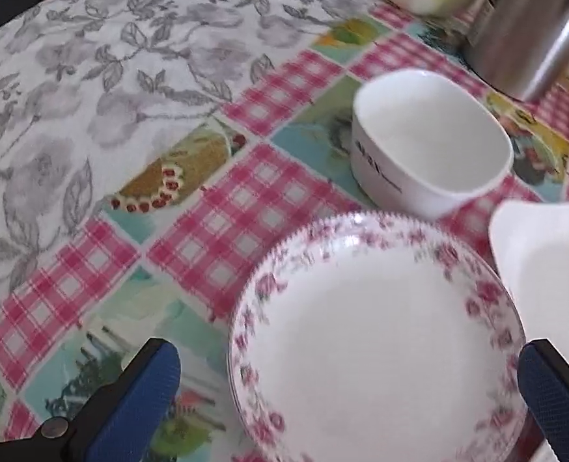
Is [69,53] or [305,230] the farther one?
[69,53]

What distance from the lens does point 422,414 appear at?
211 millimetres

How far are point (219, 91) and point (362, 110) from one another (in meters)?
0.134

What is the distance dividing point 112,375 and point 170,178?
14.0 centimetres

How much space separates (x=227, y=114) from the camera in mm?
313

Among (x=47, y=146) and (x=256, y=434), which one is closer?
(x=256, y=434)

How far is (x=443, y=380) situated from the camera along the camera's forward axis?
222mm

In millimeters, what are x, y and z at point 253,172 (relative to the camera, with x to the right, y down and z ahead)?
(-23, -42, 288)

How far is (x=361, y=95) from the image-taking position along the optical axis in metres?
0.250

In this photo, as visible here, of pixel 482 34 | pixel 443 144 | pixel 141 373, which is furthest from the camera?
pixel 482 34

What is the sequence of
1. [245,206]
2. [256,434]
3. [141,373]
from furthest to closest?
[245,206]
[256,434]
[141,373]

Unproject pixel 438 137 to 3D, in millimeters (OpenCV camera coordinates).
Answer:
(126, -78, 306)

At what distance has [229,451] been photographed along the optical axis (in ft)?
0.632

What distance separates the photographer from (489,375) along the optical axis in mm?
218

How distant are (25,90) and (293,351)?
33.5 cm

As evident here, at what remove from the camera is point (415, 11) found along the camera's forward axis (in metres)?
0.426

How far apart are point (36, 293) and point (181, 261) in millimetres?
102

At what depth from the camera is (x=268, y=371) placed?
211mm

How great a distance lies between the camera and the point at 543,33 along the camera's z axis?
0.314 meters

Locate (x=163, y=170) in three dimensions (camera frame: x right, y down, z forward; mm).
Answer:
(-89, -43, 280)

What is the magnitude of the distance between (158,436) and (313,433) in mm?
86

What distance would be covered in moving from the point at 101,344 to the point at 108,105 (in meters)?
0.199

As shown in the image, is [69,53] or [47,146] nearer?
[47,146]
